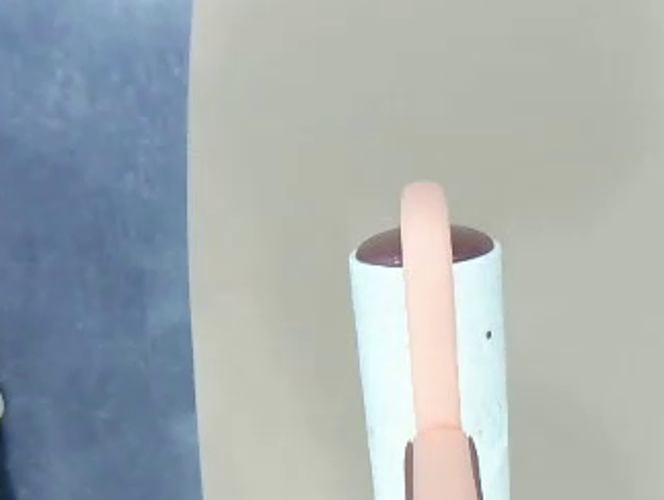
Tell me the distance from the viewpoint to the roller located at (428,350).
0.171 m
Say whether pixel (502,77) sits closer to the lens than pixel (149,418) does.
Yes
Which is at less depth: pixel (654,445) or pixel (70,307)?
Pixel (654,445)
